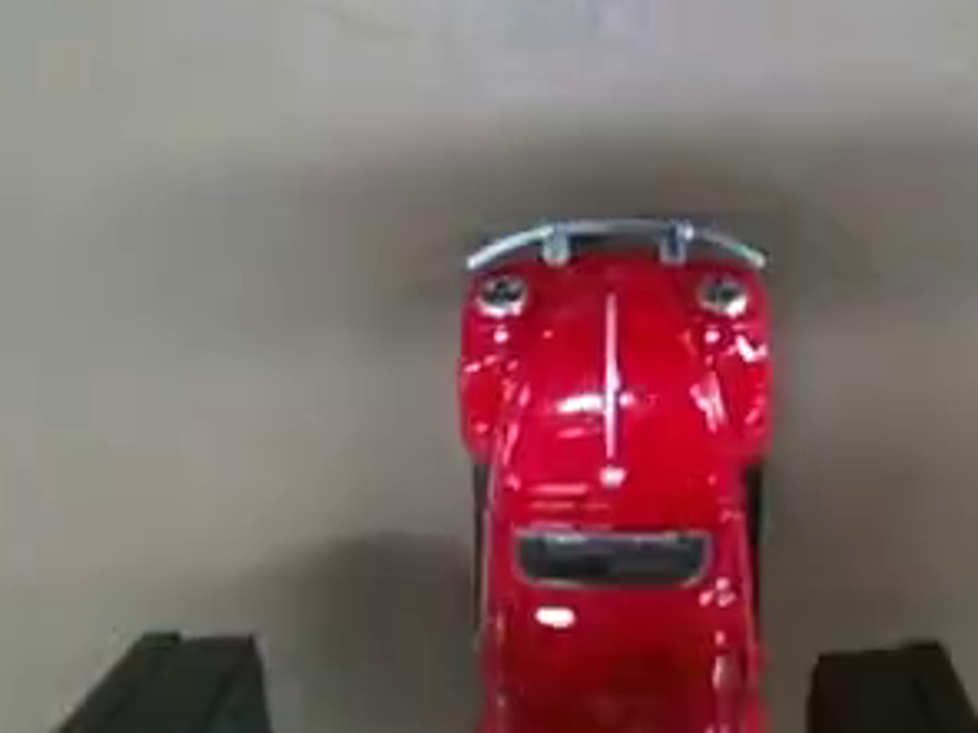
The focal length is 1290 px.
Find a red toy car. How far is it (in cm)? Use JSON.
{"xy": [614, 333], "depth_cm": 16.2}
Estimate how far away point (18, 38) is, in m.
0.188
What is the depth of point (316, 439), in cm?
19.7
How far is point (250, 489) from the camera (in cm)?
19.9
